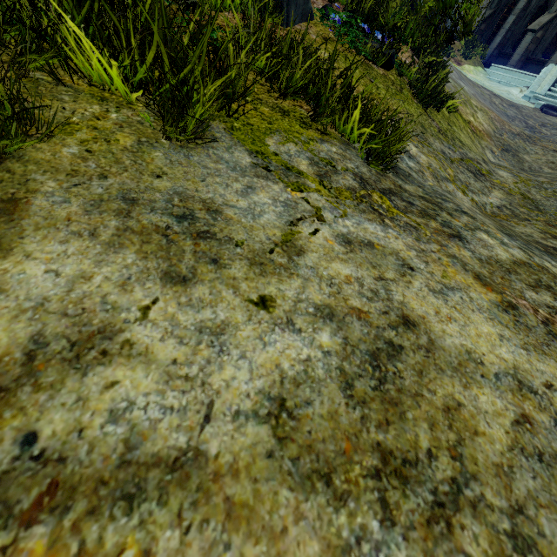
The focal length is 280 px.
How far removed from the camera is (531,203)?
3240mm

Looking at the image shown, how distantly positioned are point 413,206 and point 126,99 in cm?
148

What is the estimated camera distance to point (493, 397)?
69 cm

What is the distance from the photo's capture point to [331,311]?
2.52ft

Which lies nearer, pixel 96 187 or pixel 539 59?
pixel 96 187

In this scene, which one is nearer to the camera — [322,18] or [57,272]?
[57,272]

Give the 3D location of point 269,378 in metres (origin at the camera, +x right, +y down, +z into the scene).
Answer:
(-0.02, 0.21, 0.59)

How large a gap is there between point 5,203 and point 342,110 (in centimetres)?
181

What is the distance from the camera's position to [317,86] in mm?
1819

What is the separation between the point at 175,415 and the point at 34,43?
1.39 m

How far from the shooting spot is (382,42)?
13.1ft

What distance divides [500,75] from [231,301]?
1766 centimetres

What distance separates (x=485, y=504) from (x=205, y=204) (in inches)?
39.8

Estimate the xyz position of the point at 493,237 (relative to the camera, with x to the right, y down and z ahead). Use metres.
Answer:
(1.25, -0.24, 1.63)

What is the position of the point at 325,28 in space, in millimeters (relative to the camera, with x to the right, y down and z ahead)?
(602, -3238, 3604)

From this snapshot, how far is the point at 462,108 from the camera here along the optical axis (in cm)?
538

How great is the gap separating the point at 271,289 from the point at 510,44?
29369 mm

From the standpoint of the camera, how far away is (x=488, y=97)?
869cm

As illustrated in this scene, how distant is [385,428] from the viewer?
0.57 meters

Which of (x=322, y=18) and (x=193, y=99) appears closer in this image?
(x=193, y=99)

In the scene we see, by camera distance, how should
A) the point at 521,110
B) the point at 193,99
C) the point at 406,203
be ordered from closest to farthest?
the point at 193,99 < the point at 406,203 < the point at 521,110

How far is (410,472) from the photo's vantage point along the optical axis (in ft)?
1.71

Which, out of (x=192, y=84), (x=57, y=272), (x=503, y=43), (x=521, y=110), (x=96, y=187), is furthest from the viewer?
(x=503, y=43)
